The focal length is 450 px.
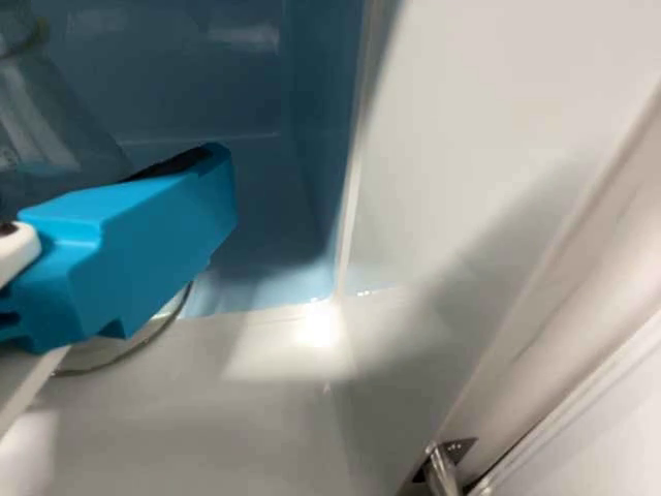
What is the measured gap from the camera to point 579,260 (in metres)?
0.07

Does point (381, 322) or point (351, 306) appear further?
point (351, 306)

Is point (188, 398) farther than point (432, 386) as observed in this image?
Yes

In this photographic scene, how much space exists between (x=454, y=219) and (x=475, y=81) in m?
0.03

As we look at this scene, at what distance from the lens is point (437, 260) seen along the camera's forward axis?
0.10 metres

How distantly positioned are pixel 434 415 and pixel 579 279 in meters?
0.06

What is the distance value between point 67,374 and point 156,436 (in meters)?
0.05

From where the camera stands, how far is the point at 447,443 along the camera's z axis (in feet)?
0.38

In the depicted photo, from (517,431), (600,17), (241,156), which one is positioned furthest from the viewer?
(241,156)

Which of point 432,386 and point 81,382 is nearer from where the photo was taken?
point 432,386

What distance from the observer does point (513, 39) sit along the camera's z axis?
0.07 m

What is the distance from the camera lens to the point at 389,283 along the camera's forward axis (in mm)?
131

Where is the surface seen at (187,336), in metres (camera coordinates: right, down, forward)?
(-0.058, 0.037, 0.190)

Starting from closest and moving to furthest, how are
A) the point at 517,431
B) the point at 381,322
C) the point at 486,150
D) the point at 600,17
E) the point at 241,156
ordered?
the point at 600,17 < the point at 486,150 < the point at 517,431 < the point at 381,322 < the point at 241,156

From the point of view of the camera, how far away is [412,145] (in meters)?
0.11

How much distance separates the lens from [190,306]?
0.20 meters

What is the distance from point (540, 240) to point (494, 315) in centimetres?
1.9

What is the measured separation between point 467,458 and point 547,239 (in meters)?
0.08

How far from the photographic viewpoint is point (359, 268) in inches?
6.32

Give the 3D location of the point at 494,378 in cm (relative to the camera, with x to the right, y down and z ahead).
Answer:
(3.4, 2.6, 9.1)

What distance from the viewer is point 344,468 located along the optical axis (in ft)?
0.52

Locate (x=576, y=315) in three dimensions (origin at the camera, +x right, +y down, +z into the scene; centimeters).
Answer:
(4.1, 1.1, 7.4)

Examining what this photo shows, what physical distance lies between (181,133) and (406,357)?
20.7cm
